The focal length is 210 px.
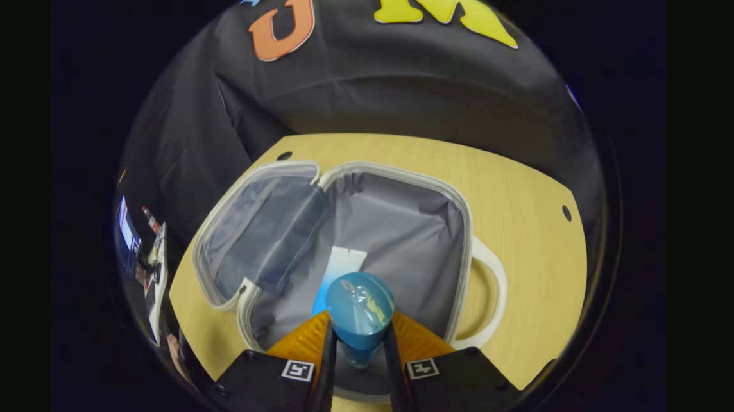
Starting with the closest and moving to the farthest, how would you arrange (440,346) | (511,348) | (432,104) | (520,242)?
(440,346) → (511,348) → (520,242) → (432,104)

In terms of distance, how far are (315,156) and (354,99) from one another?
0.207 metres

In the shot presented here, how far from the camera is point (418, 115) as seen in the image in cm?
53.1

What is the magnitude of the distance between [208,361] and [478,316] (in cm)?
48.8

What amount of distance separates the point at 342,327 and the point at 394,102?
23.06 inches

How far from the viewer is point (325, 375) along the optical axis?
0.195 ft

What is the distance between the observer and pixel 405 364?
0.063 m

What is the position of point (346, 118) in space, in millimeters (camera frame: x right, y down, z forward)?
(-54, -283, 551)

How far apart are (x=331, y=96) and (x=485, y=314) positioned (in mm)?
627

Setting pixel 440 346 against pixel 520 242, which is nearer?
pixel 440 346

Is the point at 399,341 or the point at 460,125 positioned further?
the point at 460,125

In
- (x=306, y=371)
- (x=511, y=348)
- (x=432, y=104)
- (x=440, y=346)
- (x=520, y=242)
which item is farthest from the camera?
(x=432, y=104)

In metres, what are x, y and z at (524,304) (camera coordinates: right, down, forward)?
(0.252, 0.158, 0.224)

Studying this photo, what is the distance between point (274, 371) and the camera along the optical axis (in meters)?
0.052

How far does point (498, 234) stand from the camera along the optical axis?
314 millimetres

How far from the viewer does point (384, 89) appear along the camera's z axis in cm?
48.5

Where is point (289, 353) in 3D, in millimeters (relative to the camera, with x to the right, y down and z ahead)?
(-37, 80, 73)

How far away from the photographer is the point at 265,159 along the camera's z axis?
583mm

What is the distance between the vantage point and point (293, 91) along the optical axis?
464 millimetres

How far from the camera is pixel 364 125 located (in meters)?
0.572

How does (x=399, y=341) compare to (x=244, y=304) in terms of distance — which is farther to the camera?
(x=244, y=304)

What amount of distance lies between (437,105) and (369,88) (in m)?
0.186

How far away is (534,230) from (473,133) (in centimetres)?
34.9
